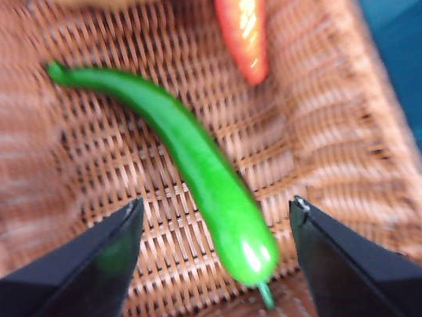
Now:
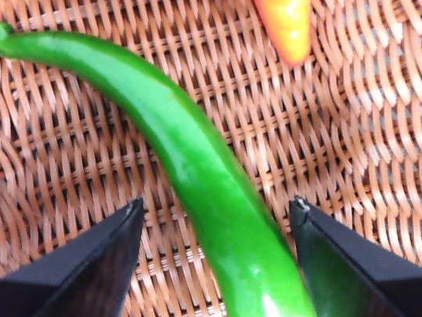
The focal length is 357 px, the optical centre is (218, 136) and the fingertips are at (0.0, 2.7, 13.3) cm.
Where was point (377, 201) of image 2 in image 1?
[322, 176]
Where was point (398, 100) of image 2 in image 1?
[327, 103]
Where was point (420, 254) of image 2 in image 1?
[351, 208]
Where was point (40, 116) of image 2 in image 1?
[81, 125]
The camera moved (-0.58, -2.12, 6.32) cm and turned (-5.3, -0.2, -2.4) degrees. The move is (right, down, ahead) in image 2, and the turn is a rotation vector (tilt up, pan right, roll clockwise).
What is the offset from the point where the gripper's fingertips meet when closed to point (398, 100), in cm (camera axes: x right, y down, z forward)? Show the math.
Match in image 1: (327, 103)
Lens distortion: small
With the camera's turn undone = (327, 103) rotated by (5.3, 0.2, 2.4) degrees = (332, 74)
Parallax in x = 332 − 398 = -66 px
Pixels from centre = 332 − 218 = 114 px
Depth = (focal length × move right − pixels from centre × move ahead) / parallax = (357 × (-0.58) − 114 × 6.32) / (-66) = (-207.06 − 720.48) / (-66) = -927.54 / (-66) = 14.1 cm
Right of the camera = (x − centre x) × depth / focal length = (398 − 218) × 14.1 / 357 = 7.1 cm
Down from the camera = (y − centre y) × depth / focal length = (100 − 136) × 14.1 / 357 = -1.4 cm
From the fingertips = (right, down, depth) − fingertips = (7.1, -1.4, 14.1) − (0.0, 2.7, 13.3) = (7.1, -4.1, 0.8) cm
Between the fingers? no
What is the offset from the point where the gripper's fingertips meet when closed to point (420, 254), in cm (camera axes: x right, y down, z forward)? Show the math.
Match in image 1: (351, 208)
Lens distortion: small
With the camera's turn undone = (351, 208) rotated by (5.3, 0.2, 2.4) degrees = (348, 180)
Parallax in y = 180 − 254 = -74 px
Pixels from centre = 180 − 136 = 44 px
Depth = (focal length × move down − pixels from centre × move ahead) / parallax = (357 × (-2.12) − 44 × 6.32) / (-74) = (-756.84 − 278.08) / (-74) = -1034.92 / (-74) = 14.0 cm
Right of the camera = (x − centre x) × depth / focal length = (420 − 218) × 14.0 / 357 = 7.9 cm
Down from the camera = (y − centre y) × depth / focal length = (254 − 136) × 14.0 / 357 = 4.6 cm
From the fingertips = (right, down, depth) − fingertips = (7.9, 4.6, 14.0) − (0.0, 2.7, 13.3) = (7.9, 1.9, 0.7) cm
Between the fingers? no
